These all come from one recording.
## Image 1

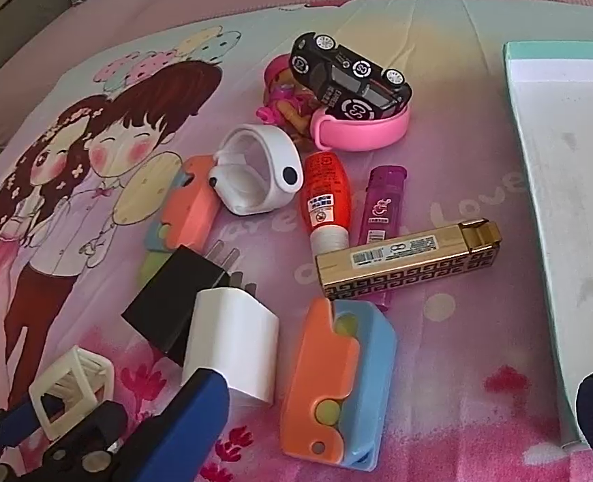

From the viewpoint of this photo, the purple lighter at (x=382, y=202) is 20.8 cm away.
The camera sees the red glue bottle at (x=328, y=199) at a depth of 21.3 cm.
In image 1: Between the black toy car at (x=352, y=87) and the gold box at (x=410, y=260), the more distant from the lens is the black toy car.
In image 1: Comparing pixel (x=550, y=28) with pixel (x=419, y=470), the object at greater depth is pixel (x=550, y=28).
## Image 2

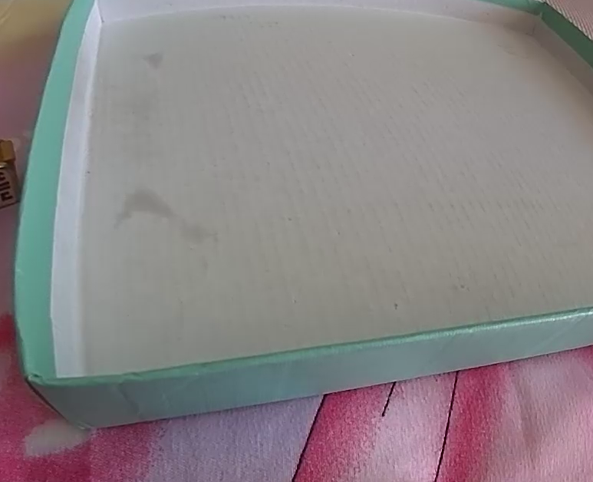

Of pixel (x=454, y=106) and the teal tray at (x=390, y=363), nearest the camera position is the teal tray at (x=390, y=363).
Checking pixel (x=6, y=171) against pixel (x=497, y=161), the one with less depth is pixel (x=6, y=171).
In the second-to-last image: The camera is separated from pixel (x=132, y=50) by 48.7 cm.
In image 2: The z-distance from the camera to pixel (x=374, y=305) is 12.8 cm.
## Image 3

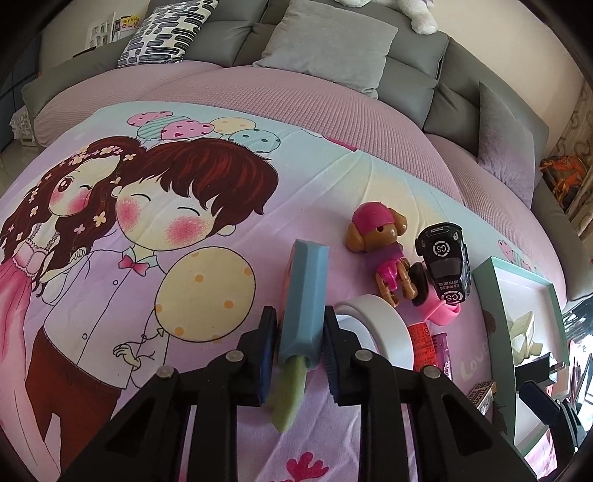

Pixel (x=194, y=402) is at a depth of 6.3 cm.
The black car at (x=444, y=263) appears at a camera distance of 12.4 cm.
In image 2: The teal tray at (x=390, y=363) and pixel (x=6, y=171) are 13.1 cm apart.
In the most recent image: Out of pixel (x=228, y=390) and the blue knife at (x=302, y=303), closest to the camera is pixel (x=228, y=390).
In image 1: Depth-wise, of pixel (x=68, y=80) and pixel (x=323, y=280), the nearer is pixel (x=323, y=280).
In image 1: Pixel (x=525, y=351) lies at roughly 15.0 cm from the camera.
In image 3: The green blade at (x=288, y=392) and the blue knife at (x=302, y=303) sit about 4.1 cm from each other.
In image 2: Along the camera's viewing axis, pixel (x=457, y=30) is 26.1 cm out.
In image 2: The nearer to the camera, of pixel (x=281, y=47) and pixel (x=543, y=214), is pixel (x=543, y=214).
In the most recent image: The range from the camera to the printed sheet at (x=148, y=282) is 12.2 cm.
